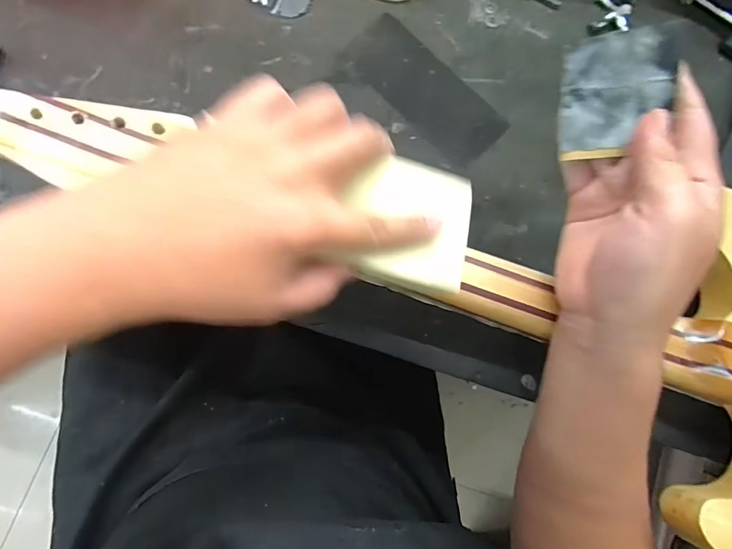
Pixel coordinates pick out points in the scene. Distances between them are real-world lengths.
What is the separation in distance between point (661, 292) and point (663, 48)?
0.146 m

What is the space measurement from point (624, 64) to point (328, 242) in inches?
8.53

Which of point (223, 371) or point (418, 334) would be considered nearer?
point (418, 334)

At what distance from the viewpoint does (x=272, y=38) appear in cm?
40.2

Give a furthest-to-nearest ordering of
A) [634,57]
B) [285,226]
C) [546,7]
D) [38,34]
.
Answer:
[546,7] → [38,34] → [634,57] → [285,226]

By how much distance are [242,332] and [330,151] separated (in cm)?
33.0

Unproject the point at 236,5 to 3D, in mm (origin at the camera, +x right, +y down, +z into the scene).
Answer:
(-126, -263, 405)

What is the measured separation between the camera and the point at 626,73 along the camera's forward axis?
0.257m

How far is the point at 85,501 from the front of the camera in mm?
397

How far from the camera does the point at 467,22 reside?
426 mm

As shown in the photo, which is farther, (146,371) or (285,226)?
(146,371)

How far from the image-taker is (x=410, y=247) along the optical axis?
0.833 ft

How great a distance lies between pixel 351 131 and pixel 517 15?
0.330 meters

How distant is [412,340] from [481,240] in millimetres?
112

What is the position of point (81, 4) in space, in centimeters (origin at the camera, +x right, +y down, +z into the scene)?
(-27.1, -25.7, 39.5)

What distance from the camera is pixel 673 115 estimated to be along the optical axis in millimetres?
247

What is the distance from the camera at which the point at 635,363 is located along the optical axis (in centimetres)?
25.0

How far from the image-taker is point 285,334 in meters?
0.491

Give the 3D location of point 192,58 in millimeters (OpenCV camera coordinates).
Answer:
(-164, -204, 392)

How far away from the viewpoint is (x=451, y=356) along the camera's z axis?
356mm

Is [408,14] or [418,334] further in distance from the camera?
[408,14]

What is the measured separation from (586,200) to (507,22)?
0.820ft

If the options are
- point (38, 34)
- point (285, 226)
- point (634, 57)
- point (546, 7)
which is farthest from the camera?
point (546, 7)
